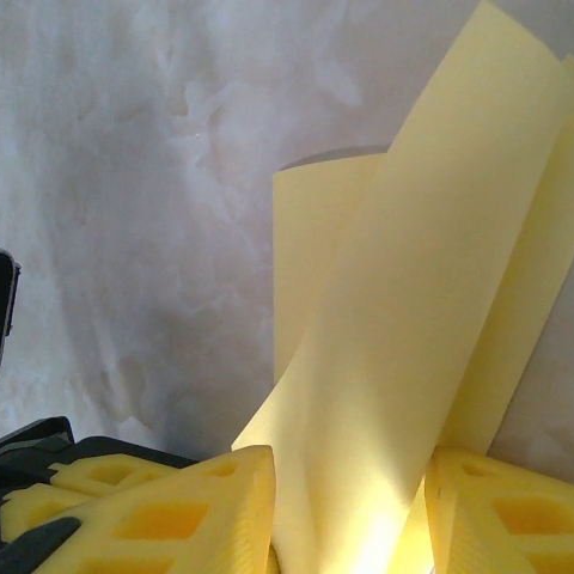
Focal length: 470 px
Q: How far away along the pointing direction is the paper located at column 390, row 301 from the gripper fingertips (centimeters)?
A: Around 2.0 cm forward.
